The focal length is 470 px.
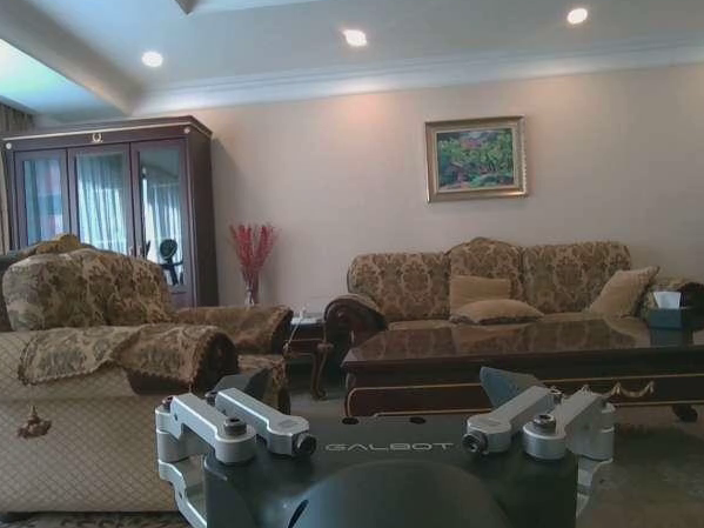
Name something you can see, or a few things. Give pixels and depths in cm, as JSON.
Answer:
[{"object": "table", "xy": [536, 359], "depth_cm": 156.7}]

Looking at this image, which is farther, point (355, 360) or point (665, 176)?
point (665, 176)

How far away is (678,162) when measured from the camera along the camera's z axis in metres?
3.58

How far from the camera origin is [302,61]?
144.59 inches

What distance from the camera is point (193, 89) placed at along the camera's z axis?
3.90m

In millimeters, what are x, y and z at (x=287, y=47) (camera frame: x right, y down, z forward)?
(-476, -1595, 3423)

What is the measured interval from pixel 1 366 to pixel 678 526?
2.13 meters

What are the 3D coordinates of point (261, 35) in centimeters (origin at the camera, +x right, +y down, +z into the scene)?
(-63.0, -158.8, 322.9)

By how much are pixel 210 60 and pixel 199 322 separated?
2.21m

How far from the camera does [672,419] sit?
2257 mm

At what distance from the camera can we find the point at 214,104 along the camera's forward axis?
3899mm

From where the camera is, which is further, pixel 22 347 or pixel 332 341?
pixel 332 341

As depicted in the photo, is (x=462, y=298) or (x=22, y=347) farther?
(x=462, y=298)

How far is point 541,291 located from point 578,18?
6.271ft

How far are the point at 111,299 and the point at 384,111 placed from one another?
2.66 meters

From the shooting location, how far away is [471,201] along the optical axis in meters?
3.70

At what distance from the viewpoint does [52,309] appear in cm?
159.7

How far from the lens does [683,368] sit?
154.3cm
